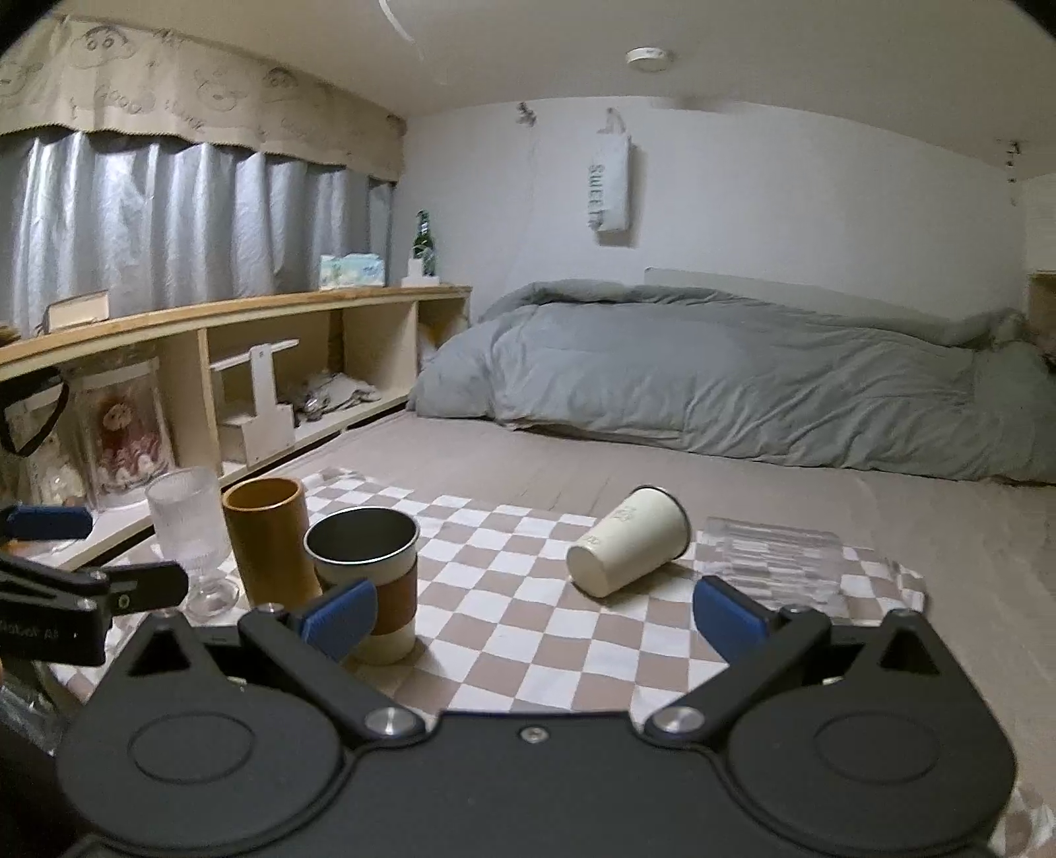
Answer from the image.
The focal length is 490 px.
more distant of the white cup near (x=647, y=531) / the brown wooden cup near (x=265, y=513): white cup
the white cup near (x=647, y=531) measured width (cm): 6.7
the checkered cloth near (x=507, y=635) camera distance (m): 0.381
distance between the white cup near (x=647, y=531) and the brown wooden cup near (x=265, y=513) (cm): 32.1
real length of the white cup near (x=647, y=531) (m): 0.123
